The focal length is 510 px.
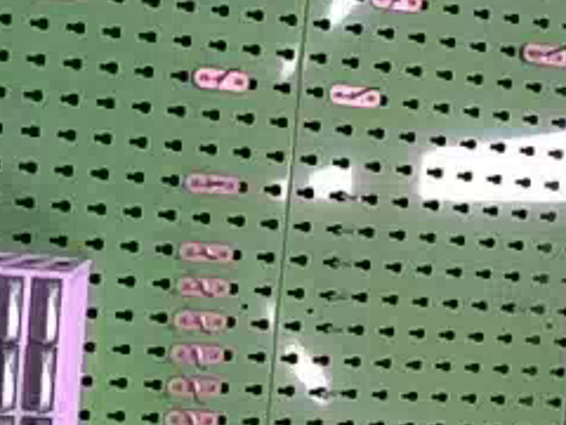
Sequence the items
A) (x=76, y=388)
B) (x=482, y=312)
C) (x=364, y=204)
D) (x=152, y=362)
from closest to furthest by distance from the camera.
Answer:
(x=76, y=388), (x=152, y=362), (x=364, y=204), (x=482, y=312)

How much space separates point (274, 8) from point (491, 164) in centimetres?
40.8

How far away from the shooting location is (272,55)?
74.5 cm

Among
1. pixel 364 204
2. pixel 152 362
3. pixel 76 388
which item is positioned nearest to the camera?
pixel 76 388

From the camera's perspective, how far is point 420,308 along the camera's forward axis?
80.7cm

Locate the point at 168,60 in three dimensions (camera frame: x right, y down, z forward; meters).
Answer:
(-0.164, -0.216, 0.713)

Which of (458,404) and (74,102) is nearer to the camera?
(74,102)

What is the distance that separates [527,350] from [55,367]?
0.714 meters

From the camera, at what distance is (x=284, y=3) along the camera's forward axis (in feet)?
2.452

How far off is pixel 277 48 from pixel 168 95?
0.172 meters

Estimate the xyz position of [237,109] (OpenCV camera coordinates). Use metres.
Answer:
(-0.068, -0.148, 0.736)

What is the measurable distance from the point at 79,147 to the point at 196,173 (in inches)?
6.66

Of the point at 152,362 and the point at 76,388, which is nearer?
the point at 76,388

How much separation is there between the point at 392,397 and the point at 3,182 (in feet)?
2.161

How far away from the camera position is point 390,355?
798 mm

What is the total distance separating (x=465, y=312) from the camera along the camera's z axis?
2.707 ft

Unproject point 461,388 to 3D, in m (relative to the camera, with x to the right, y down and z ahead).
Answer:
(0.277, 0.277, 0.827)

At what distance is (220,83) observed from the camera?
72.4 centimetres

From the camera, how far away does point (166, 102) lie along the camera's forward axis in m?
0.714

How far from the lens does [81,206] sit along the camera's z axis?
0.690 meters

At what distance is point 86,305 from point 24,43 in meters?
0.373

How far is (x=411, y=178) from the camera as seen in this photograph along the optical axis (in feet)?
2.616

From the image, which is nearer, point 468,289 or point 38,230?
point 38,230
